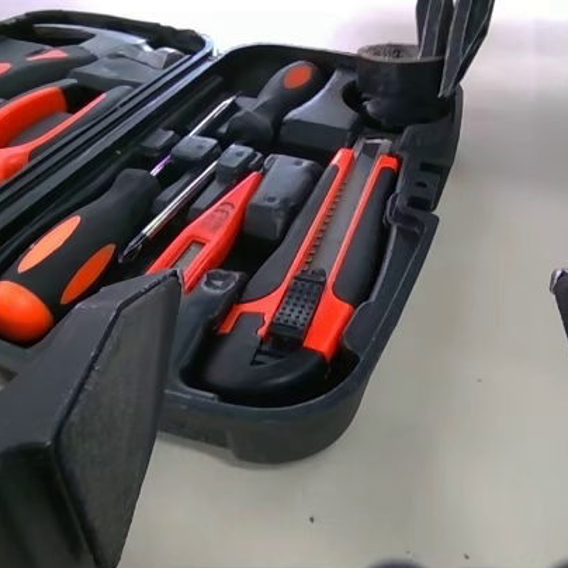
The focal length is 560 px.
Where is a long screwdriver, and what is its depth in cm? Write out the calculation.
Location: (65, 250)
Edge pixels: (62, 222), (108, 268)
Size in the image = √((108 - 62)² + (268 - 222)²) = 65 px
Real size ≈ 2.3 cm
Distance = focal length × real size / size in the image = 560 × 2.3 / 65 = 19.8 cm
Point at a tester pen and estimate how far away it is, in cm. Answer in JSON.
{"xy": [204, 224], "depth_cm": 20.7}
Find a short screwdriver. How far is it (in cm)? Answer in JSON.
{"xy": [283, 83], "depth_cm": 29.2}
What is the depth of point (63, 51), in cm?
31.4
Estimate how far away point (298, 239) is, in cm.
20.0
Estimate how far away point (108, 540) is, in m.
0.069
